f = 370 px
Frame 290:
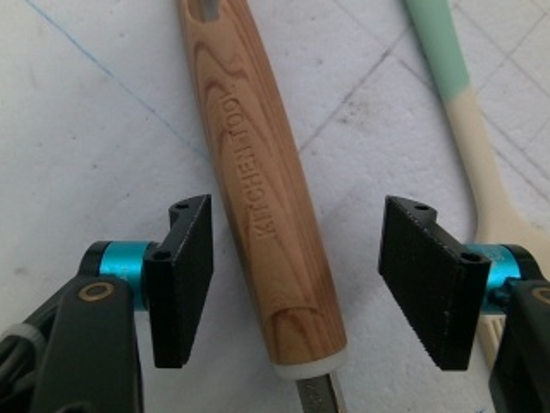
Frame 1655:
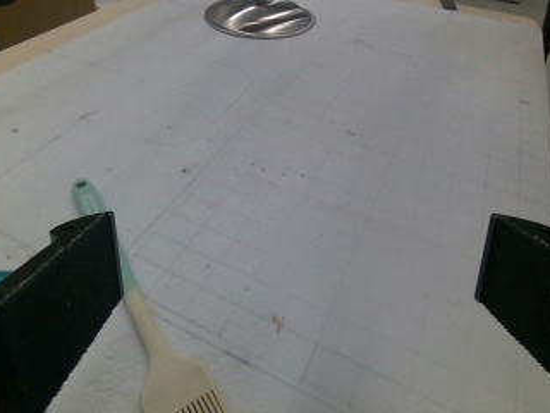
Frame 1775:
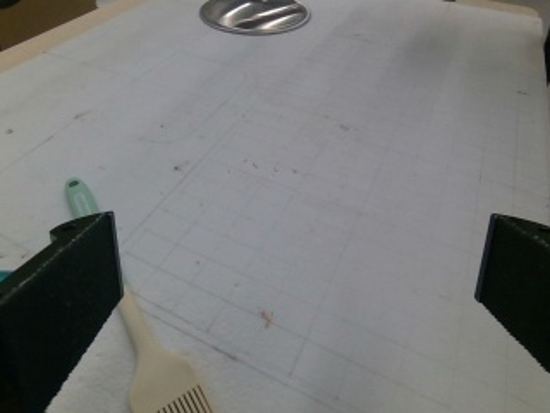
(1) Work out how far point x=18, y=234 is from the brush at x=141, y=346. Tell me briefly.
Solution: Looks like 120 millimetres.
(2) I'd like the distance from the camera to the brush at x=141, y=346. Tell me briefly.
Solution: 184 millimetres or so.
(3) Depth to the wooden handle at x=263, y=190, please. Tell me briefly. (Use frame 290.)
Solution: It's about 95 millimetres away.
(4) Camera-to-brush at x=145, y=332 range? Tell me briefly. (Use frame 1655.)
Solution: 189 millimetres from the camera.
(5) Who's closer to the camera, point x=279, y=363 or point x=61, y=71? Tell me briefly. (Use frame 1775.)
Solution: Point x=279, y=363.
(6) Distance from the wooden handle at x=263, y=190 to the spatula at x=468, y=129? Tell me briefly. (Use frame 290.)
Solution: Just about 70 millimetres.
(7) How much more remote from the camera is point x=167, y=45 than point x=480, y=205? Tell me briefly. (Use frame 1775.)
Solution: 157 millimetres, approximately.
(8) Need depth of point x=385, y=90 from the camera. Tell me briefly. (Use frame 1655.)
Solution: Looks like 382 millimetres.
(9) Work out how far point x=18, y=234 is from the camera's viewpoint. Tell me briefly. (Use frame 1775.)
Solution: Its depth is about 231 millimetres.
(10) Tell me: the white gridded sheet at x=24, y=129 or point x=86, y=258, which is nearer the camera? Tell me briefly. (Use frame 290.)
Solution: Point x=86, y=258 is nearer.
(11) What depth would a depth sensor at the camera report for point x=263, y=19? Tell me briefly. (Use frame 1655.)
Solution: Its depth is about 483 millimetres.
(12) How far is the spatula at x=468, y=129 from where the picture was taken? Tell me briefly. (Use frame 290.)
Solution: Its depth is about 118 millimetres.
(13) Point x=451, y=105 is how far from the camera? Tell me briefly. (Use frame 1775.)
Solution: Depth: 356 millimetres.
